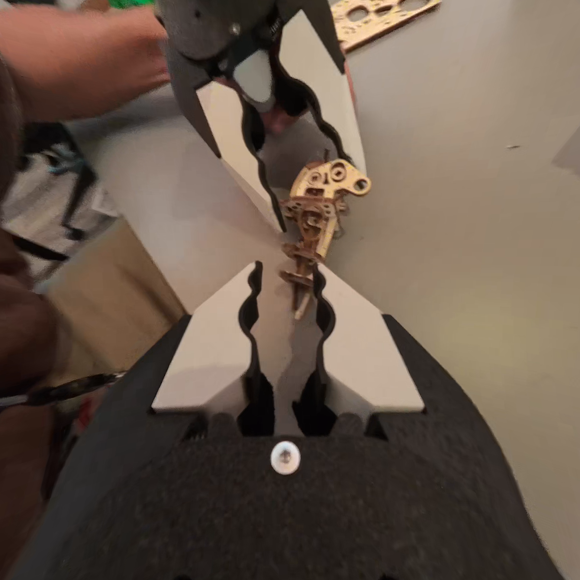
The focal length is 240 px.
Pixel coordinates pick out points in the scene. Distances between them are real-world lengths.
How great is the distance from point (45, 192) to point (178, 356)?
213.6 centimetres

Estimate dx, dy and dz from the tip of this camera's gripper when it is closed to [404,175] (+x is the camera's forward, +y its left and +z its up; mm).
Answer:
(43, -92, 76)

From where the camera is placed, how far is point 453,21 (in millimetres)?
238

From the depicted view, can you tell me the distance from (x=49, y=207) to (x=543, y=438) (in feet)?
6.86

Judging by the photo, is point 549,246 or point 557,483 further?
point 549,246

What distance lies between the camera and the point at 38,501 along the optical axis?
0.18 metres

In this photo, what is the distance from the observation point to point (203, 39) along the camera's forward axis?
14.4 cm

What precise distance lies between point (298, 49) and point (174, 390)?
0.19m

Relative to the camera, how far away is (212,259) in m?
0.21

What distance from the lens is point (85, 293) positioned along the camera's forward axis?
30.6cm

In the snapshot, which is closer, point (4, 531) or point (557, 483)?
point (557, 483)

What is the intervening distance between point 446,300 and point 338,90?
0.15 metres

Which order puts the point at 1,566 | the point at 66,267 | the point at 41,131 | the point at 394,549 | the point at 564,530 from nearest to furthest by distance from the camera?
1. the point at 394,549
2. the point at 564,530
3. the point at 1,566
4. the point at 66,267
5. the point at 41,131

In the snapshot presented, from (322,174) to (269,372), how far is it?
13.6cm

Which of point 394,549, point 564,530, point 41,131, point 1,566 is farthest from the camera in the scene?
point 41,131

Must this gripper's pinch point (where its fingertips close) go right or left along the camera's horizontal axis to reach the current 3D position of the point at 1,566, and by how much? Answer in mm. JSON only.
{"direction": "left", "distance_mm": 178}

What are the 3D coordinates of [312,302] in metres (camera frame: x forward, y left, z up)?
(0.178, -0.016, -0.009)

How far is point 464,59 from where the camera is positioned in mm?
219

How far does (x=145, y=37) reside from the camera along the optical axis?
239 millimetres

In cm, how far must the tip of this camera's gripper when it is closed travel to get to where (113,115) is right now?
38.1

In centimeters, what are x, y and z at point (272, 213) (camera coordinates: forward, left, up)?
(17.3, 1.2, 5.4)

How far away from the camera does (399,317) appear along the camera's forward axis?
0.16m

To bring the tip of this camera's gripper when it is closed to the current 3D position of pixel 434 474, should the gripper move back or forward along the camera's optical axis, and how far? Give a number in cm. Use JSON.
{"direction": "back", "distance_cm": 10.5}

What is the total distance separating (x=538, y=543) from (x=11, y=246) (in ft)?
1.34

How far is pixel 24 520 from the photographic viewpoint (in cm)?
17.0

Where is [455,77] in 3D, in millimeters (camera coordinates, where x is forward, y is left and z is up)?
(215, -147, 188)
